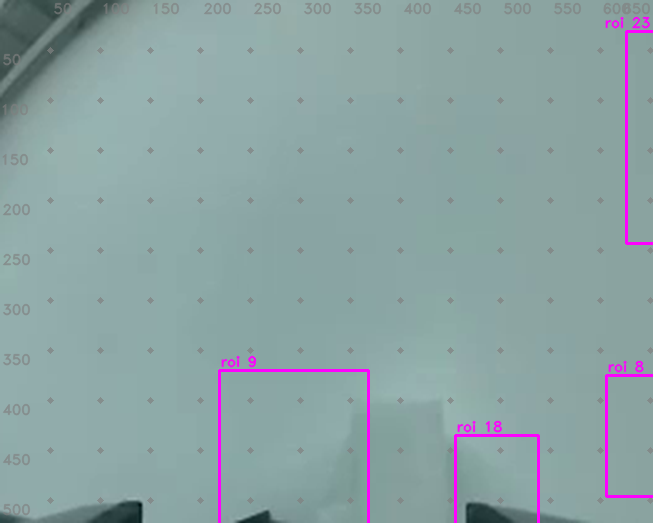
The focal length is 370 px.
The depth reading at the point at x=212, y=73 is 0.58 m.
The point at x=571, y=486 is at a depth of 0.21 m.
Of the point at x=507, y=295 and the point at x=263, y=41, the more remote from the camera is the point at x=263, y=41.
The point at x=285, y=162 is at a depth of 0.43 m.
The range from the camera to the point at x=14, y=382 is 0.54 m.
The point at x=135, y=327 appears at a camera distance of 0.43 m.
